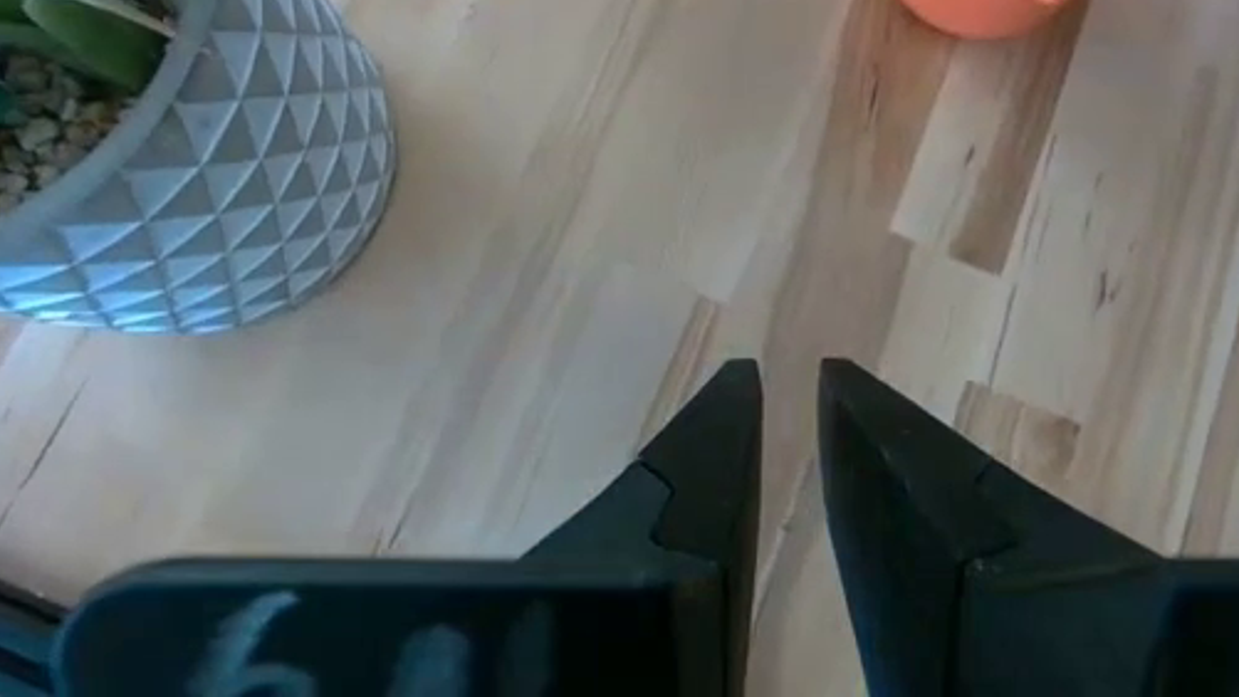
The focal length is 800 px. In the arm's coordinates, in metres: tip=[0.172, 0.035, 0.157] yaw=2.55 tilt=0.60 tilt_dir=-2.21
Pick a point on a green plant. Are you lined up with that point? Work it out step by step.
Green plant: pixel (6, 1)
Where the gripper would land if lowered straight down: (741, 438)
Error right in the picture ~ -0.140 m
Error up in the picture ~ 0.074 m
Picture right, in the arm's axes = (cos(yaw), sin(yaw)) = (cos(2.55), sin(2.55)) = (-0.830, 0.558)
Picture up, in the arm's axes = (-sin(yaw), cos(yaw)) = (-0.558, -0.830)
Move = error right * picture right + error up * picture up = -0.140 * (-0.830, 0.558) + 0.074 * (-0.558, -0.830) = (0.075, -0.140) m
New position = tip + move = (0.172, 0.035) + (0.075, -0.140) = (0.247, -0.105) m
Length of the move = sqrt(0.075**2 + (-0.140)**2) = 0.159 m
Lined up (within 0.02 m)? 0.159 >= 0.02, so no
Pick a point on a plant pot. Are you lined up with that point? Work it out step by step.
Plant pot: pixel (208, 218)
Where the gripper would land if lowered straight down: (741, 438)
Error right in the picture ~ -0.134 m
Error up in the picture ~ 0.051 m
Picture right, in the arm's axes = (cos(yaw), sin(yaw)) = (cos(2.55), sin(2.55)) = (-0.830, 0.558)
Picture up, in the arm's axes = (-sin(yaw), cos(yaw)) = (-0.558, -0.830)
Move = error right * picture right + error up * picture up = -0.134 * (-0.830, 0.558) + 0.051 * (-0.558, -0.830) = (0.083, -0.117) m
New position = tip + move = (0.172, 0.035) + (0.083, -0.117) = (0.255, -0.082) m
Length of the move = sqrt(0.083**2 + (-0.117)**2) = 0.143 m
Lined up (within 0.02 m)? 0.143 >= 0.02, so no
